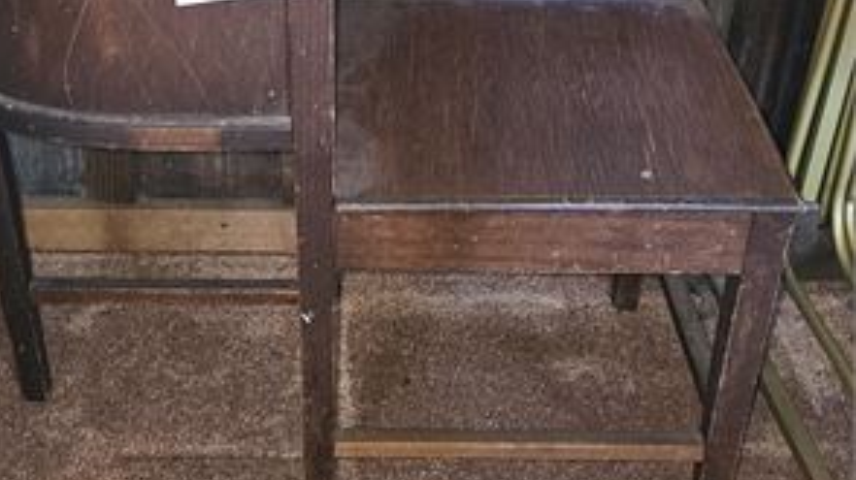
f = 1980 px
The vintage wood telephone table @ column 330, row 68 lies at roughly 166.2 centimeters from the camera.
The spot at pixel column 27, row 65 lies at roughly 173.7 centimeters from the camera.
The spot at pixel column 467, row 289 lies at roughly 232.1 centimeters from the camera.
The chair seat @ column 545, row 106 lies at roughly 182.6 centimeters from the camera.
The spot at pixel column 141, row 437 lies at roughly 211.7 centimeters from the camera.
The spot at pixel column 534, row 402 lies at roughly 215.1 centimeters from the camera.
